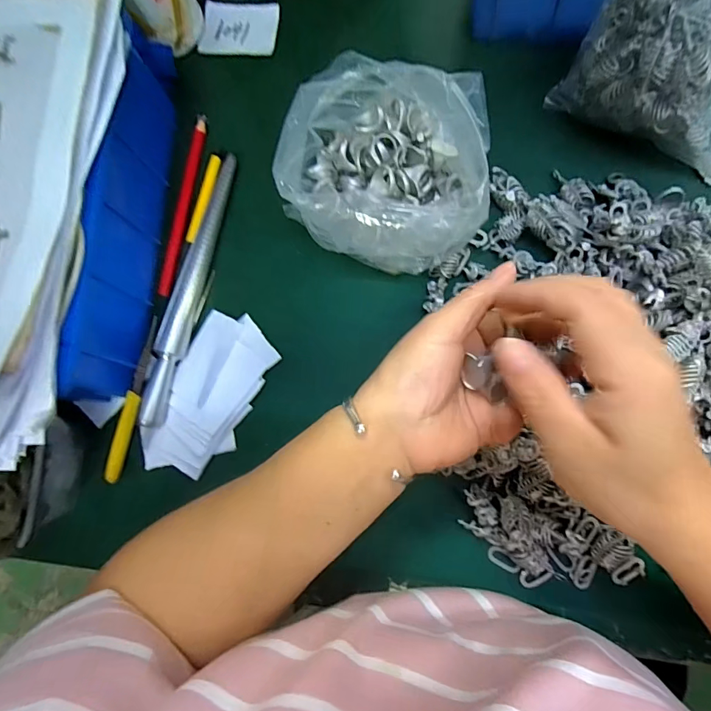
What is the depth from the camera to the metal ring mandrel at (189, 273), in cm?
34.8
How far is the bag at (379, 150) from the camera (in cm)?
32.1
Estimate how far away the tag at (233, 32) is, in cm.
38.6
